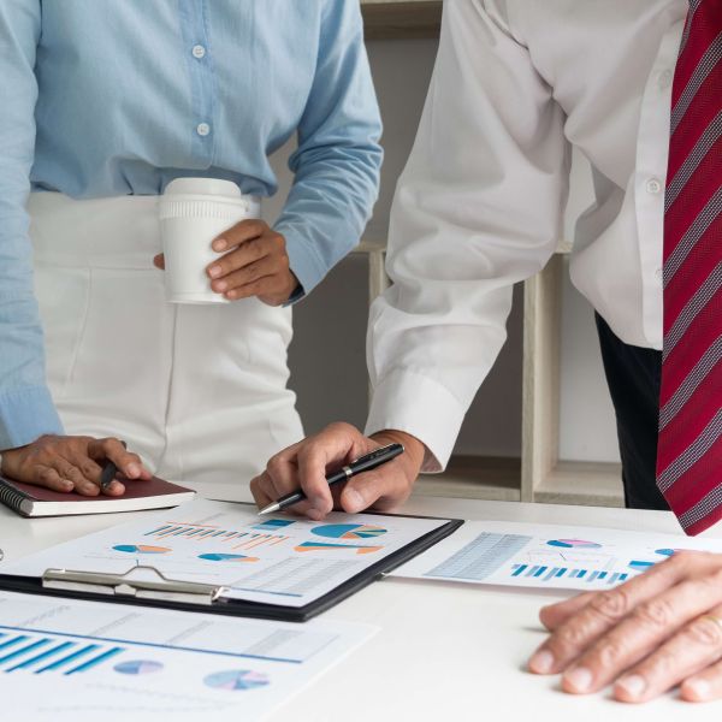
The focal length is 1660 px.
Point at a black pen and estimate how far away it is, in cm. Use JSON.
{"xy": [341, 475], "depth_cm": 154.9}
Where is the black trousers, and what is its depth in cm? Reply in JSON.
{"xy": [634, 413], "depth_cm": 191.8}
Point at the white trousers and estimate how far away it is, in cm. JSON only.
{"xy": [155, 347], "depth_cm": 203.1}
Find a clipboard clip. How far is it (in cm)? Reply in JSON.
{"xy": [134, 586], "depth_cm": 129.6}
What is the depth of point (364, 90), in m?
2.205
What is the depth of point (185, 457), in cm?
202.3
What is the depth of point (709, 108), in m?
1.463
